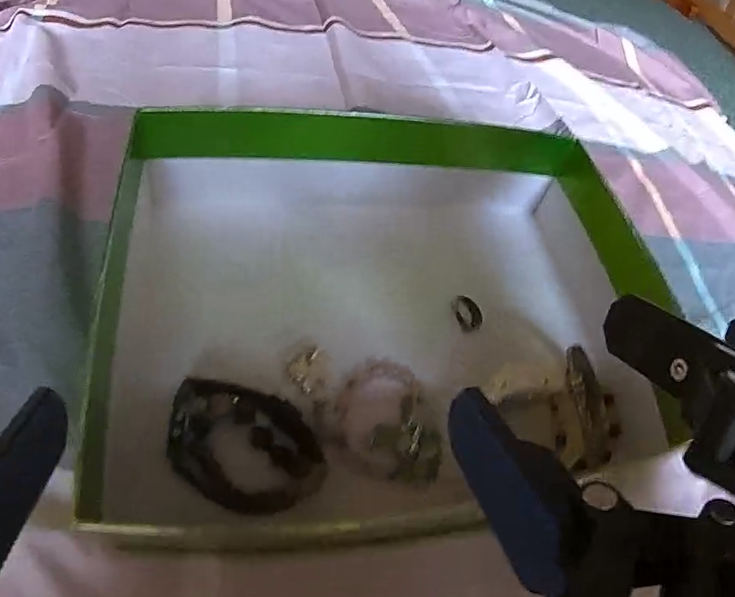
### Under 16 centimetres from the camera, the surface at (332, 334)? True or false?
False

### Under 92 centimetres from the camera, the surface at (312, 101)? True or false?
True

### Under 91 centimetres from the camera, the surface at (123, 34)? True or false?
True

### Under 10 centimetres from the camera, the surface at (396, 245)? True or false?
False

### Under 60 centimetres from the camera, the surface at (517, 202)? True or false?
True

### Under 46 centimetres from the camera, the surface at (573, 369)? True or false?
True

